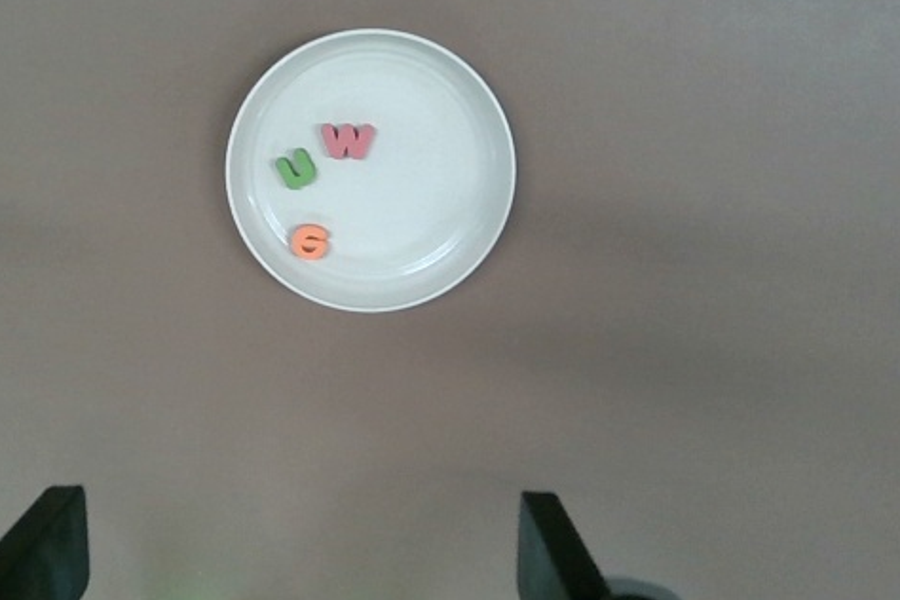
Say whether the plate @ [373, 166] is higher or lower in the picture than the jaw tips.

In the picture, the plate @ [373, 166] appears higher than the jaw tips.

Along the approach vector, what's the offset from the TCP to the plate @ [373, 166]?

The forward offset of the plate @ [373, 166] from the gripper's fingertips along the tool axis is 36.9 cm.

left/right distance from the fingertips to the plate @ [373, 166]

The lateral offset of the plate @ [373, 166] from the gripper fingertips is 2.5 cm to the right.

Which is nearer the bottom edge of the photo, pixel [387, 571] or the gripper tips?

Pixel [387, 571] is nearer the bottom of the photo than the gripper tips.

